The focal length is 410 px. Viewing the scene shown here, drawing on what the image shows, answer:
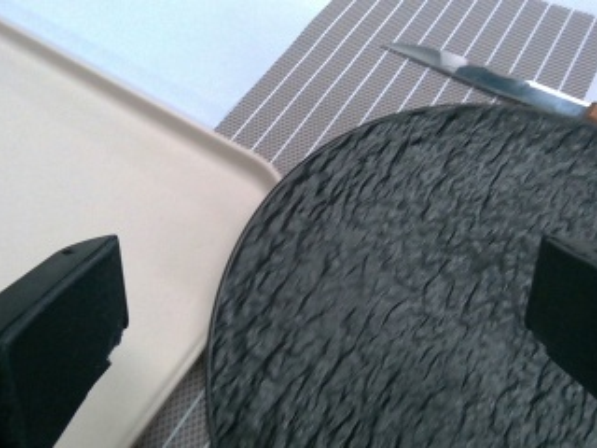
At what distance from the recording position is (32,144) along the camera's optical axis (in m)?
0.21

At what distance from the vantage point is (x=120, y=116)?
0.707 feet

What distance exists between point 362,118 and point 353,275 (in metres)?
0.09

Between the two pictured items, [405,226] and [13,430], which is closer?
[13,430]

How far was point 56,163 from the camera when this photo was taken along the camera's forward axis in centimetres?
20.4

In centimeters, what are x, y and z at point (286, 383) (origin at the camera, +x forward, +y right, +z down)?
(13.7, -0.4, 5.4)

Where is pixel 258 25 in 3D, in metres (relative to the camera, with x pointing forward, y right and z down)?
(0.248, -0.025, -0.122)

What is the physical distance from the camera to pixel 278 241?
0.16m

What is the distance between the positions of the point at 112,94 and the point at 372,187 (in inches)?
5.98

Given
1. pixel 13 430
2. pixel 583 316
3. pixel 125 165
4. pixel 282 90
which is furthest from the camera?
pixel 282 90

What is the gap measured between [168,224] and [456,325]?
128 mm

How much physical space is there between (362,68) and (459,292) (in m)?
0.14

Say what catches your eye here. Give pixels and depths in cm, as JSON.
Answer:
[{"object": "dark textured plate", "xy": [452, 308], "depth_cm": 15.2}, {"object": "knife", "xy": [536, 92], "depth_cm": 21.2}]

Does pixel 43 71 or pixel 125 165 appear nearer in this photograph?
pixel 125 165

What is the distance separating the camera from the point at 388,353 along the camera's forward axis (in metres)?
0.14

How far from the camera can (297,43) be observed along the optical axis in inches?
9.41

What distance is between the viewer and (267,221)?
0.16 metres

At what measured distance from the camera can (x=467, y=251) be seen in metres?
0.16
